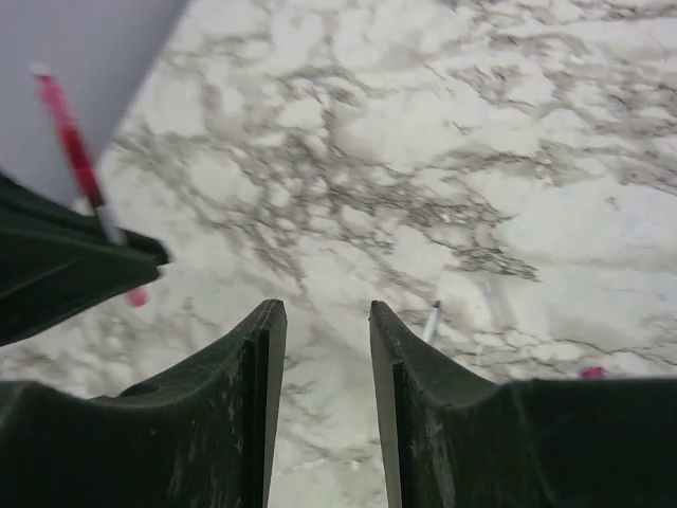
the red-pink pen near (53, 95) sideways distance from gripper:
11.2 centimetres to the left
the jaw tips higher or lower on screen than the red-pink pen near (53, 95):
lower
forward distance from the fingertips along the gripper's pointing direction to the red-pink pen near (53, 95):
7.7 centimetres
